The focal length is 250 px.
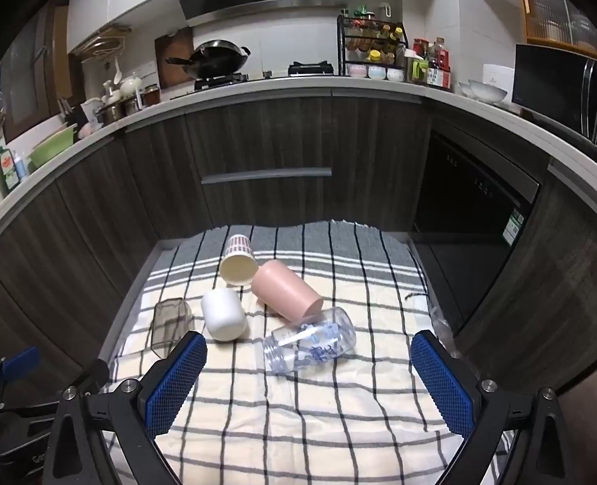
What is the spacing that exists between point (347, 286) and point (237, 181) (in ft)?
2.591

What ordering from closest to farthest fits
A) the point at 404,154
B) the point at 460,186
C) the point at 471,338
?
the point at 471,338
the point at 460,186
the point at 404,154

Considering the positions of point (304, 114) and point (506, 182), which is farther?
point (304, 114)

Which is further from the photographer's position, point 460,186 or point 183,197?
point 183,197

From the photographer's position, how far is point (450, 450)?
19.0 centimetres

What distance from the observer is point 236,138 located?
927mm

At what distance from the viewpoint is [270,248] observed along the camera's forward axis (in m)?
0.539

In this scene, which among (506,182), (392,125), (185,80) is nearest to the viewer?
(506,182)

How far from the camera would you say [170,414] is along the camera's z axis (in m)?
0.062

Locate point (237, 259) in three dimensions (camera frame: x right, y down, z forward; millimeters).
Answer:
(-108, 29, 433)

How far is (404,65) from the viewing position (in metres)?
0.914

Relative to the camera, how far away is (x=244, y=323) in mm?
355

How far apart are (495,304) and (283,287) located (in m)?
0.554

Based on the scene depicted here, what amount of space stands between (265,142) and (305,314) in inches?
31.14

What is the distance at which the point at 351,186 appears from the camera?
1041 mm

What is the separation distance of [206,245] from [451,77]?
43.71 inches

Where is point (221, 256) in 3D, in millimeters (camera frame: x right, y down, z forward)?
(-173, 29, 533)

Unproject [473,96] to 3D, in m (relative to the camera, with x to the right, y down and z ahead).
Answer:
(0.656, -0.583, 0.644)

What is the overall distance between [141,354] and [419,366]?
1.449ft

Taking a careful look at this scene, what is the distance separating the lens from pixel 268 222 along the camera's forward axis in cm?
118.1

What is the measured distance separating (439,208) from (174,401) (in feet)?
3.168

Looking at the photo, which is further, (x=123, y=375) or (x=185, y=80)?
(x=185, y=80)

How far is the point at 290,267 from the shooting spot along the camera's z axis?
490mm
